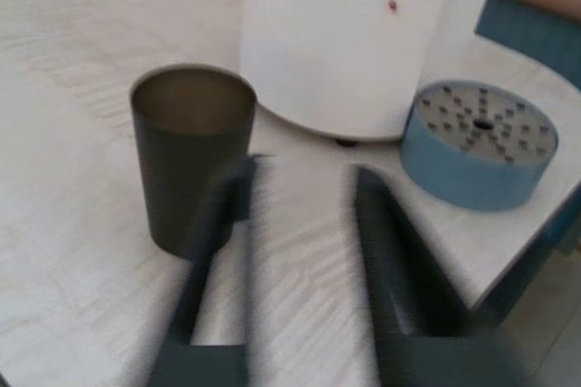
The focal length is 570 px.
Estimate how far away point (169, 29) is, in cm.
70.0
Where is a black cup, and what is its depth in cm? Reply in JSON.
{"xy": [192, 98], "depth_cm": 38.6}
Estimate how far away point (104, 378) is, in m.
0.34
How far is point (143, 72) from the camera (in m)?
0.62
